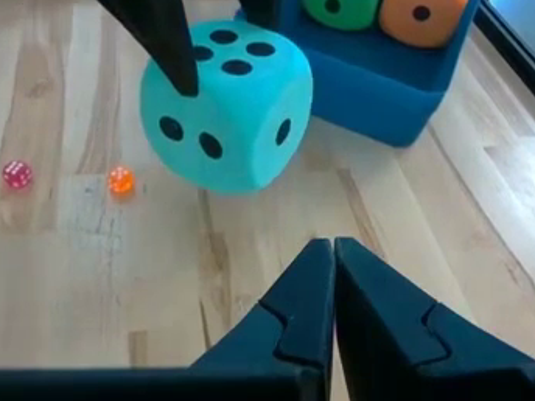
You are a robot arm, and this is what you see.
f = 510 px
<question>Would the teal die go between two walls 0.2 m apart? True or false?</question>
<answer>true</answer>
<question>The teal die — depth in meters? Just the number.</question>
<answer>0.268</answer>
